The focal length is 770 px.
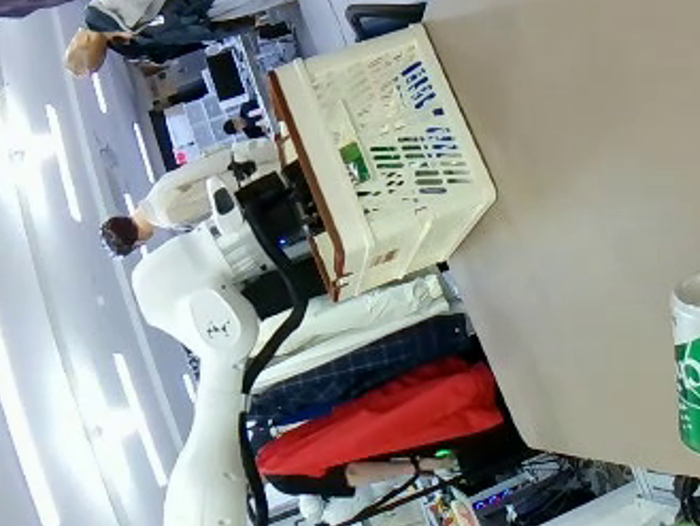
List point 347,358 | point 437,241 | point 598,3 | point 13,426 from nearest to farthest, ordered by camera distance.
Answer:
point 598,3
point 437,241
point 347,358
point 13,426

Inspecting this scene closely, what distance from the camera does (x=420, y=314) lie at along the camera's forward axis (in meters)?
2.258

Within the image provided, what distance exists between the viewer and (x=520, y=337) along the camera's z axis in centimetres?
102.7

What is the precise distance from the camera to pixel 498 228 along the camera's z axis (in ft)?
3.127

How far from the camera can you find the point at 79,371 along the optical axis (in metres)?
4.793

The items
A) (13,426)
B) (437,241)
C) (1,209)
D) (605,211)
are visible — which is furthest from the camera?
(1,209)

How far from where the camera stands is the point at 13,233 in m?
4.511

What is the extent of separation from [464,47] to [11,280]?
396.2cm

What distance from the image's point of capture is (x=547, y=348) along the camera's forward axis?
36.21 inches

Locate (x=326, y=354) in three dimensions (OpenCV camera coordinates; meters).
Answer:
(-0.071, 0.266, 2.228)

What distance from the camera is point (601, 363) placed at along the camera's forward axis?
772 millimetres

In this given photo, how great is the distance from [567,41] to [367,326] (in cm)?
170.3

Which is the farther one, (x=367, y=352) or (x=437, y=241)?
(x=367, y=352)

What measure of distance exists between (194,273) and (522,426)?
0.591 metres

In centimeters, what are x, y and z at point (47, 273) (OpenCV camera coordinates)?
(-202.6, 4.4, 484.1)

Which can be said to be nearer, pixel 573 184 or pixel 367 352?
pixel 573 184

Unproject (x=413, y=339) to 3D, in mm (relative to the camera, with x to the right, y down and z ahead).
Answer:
(191, 231, 2294)

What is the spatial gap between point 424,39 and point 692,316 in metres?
0.586

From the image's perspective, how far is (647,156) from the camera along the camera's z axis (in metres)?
0.534

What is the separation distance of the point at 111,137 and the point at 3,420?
10.688ft

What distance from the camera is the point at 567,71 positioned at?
24.09 inches

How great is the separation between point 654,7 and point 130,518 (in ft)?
16.099

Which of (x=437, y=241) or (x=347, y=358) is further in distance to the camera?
(x=347, y=358)
